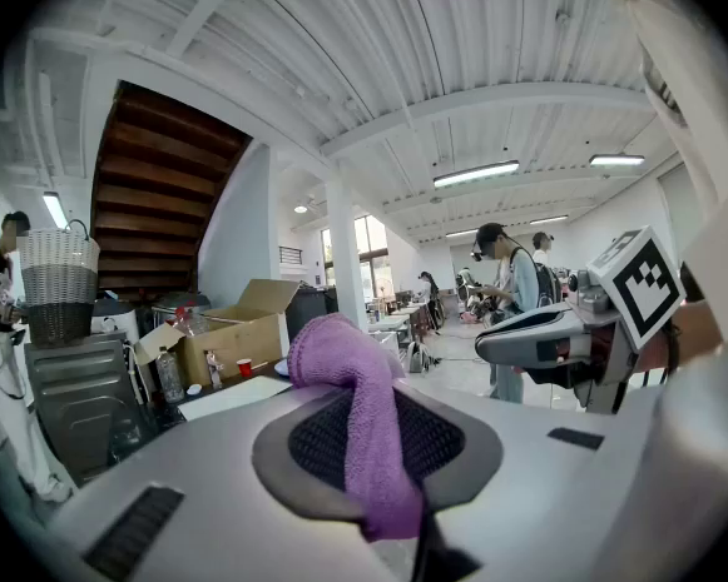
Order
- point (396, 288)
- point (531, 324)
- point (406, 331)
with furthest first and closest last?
1. point (396, 288)
2. point (406, 331)
3. point (531, 324)

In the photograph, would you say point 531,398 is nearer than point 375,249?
Yes

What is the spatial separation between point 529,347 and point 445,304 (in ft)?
16.282

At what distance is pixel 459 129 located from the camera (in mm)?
1601

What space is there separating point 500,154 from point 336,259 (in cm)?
270.5

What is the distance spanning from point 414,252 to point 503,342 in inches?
177.63

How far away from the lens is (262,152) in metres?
1.468

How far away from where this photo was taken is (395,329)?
233.8 cm

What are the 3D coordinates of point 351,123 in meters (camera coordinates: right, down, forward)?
(-0.140, -1.700, 1.542)

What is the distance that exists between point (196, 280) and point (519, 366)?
3.181 meters

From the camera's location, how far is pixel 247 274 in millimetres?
1547

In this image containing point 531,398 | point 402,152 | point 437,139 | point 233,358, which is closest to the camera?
point 233,358

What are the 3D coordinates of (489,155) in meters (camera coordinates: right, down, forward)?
(1.734, -1.899, 2.001)

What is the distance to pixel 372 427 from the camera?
0.081 meters

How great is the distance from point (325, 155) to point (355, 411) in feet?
7.647

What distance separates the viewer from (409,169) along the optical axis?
2.425 meters

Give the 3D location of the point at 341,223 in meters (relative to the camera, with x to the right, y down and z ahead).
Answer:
(-0.259, -0.771, 2.078)

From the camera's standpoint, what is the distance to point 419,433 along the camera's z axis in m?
0.073

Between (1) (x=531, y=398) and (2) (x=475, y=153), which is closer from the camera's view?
(1) (x=531, y=398)

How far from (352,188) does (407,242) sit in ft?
7.475

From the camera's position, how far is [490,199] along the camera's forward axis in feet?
10.962

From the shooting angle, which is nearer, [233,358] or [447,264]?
[233,358]

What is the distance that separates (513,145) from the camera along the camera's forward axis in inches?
67.57
